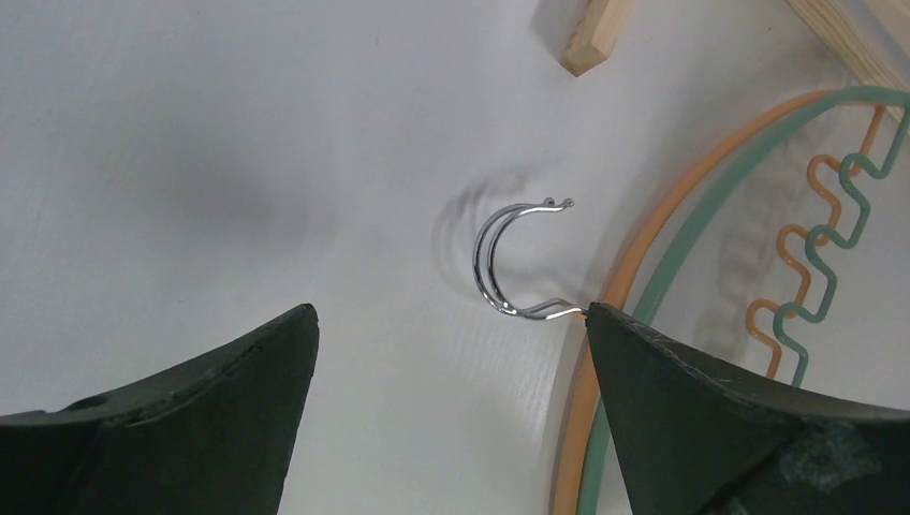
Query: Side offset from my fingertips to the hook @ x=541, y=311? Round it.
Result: Roughly 4 centimeters to the right for the hook @ x=541, y=311.
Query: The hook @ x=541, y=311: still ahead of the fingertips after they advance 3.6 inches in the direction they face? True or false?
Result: False
